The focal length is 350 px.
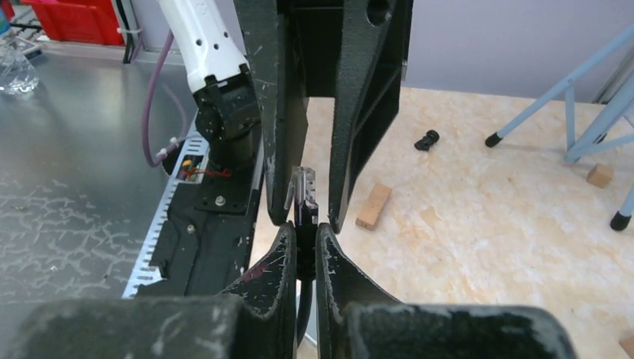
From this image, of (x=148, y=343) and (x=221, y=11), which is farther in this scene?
(x=221, y=11)

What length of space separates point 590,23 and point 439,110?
0.330 meters

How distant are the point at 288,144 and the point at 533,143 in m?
0.630

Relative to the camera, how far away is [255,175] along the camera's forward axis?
1.725 ft

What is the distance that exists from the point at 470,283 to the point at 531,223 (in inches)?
6.08

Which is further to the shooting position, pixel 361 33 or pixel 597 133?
pixel 597 133

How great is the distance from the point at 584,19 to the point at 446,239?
0.536m

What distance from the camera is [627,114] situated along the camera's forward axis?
2.407 ft

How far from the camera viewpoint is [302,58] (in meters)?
0.168

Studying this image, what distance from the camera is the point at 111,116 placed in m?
0.585

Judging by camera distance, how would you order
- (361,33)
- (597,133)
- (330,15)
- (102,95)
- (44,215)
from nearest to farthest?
(361,33)
(330,15)
(44,215)
(597,133)
(102,95)

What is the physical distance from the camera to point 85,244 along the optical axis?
0.428m

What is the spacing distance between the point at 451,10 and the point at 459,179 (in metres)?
0.330

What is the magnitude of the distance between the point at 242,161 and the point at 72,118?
0.308 metres

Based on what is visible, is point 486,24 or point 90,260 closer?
point 90,260

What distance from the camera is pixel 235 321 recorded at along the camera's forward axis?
3.3 centimetres

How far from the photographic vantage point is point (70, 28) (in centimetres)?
70.5

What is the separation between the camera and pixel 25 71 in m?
0.605

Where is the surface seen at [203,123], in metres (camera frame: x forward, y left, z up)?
(0.443, 0.142, 0.070)

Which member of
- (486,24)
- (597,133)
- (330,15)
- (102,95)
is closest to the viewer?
(330,15)

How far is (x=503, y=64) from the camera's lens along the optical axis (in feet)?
2.385

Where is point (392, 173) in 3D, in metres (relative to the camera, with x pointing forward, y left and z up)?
(0.552, -0.118, 0.009)

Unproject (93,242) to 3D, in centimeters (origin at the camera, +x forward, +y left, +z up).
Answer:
(42.9, 27.4, -7.7)
